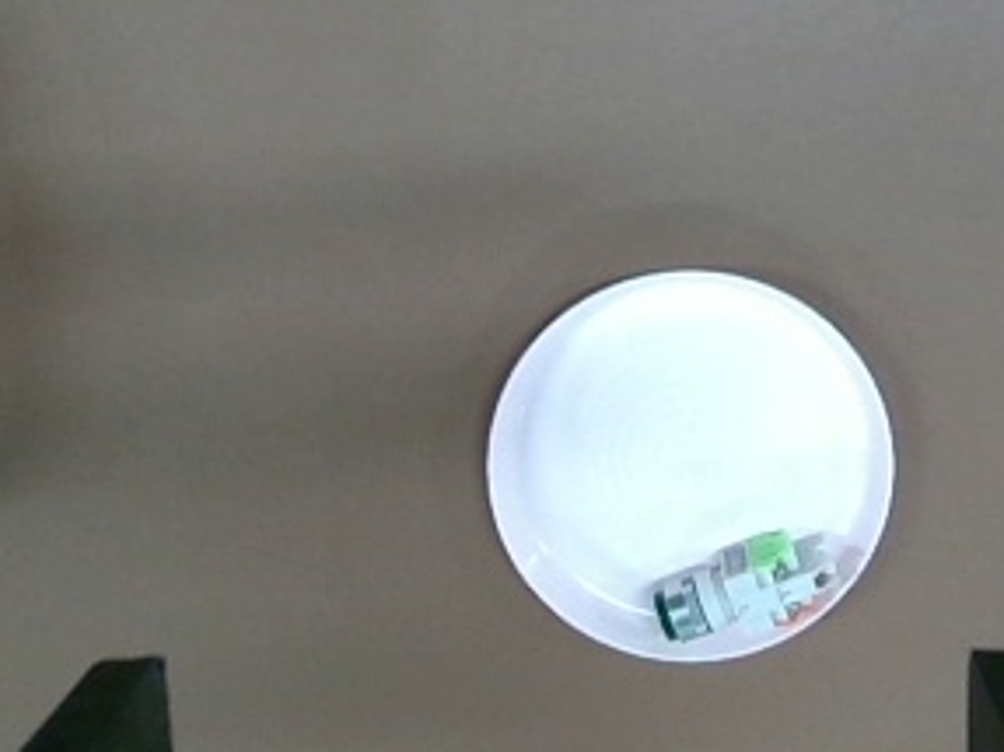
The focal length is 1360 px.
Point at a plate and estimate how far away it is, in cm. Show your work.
Location: (687, 417)
Opposite edges: (491, 465), (890, 465)
Size in the image = 890 − 491 = 399 px
Physical size ≈ 18.3 cm
Depth = focal length × physical size ÷ size in the image = 1360 × 18.3 ÷ 399 = 62.4 cm
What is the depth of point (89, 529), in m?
0.638
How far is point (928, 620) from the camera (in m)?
0.641
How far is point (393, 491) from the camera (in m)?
0.635
